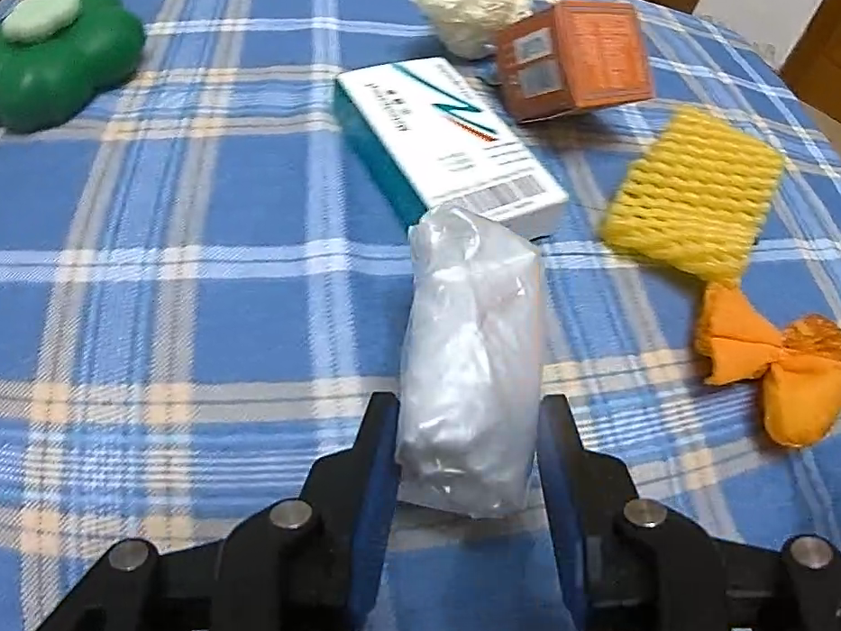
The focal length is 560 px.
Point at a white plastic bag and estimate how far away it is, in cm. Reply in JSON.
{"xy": [474, 327], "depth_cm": 11.9}
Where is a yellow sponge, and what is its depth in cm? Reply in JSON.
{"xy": [690, 205], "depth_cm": 20.5}
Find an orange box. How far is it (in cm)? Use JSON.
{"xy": [574, 55], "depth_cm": 20.2}
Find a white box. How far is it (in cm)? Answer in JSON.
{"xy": [429, 141], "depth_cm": 18.8}
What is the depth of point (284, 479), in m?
0.128
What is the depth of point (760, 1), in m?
1.417
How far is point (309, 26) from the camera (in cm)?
25.5
